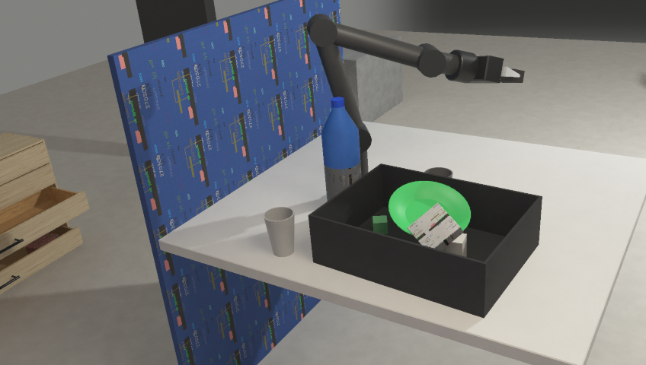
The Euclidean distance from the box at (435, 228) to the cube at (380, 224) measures twenty-three centimetres.
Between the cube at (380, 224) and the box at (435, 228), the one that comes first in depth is the box.
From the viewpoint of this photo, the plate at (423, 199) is one hundred forty-one centimetres away.
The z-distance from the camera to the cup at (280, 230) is one hundred forty centimetres.
